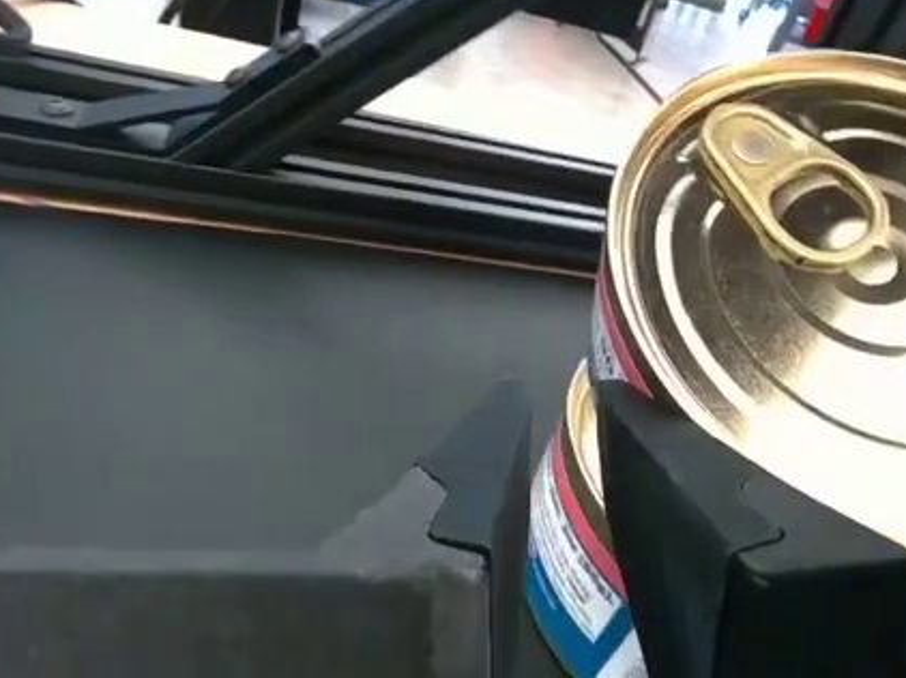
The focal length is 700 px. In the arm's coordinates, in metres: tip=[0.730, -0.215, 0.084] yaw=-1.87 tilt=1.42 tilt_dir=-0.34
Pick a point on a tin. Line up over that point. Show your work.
Tin: pixel (889, 277)
Where the gripper would land: (561, 419)
Gap right in the image: about 0.046 m
Gap up in the image: about 0.012 m
Image right, in the arm's axes = (cos(yaw), sin(yaw)) = (cos(-1.87), sin(-1.87)) = (-0.295, -0.956)
Image up, in the arm's axes = (-sin(yaw), cos(yaw)) = (0.956, -0.295)
Move = gap right * image right + gap up * image up = 0.046 * (-0.295, -0.956) + 0.012 * (0.956, -0.295) = (-0.002, -0.048) m
Target = tip + move = (0.730, -0.215) + (-0.002, -0.048) = (0.728, -0.263) m
Distance to move = sqrt((-0.002)^2 + (-0.048)^2) = 0.048 m
Already lined up (within 0.02 m)? 0.048 >= 0.02, so no
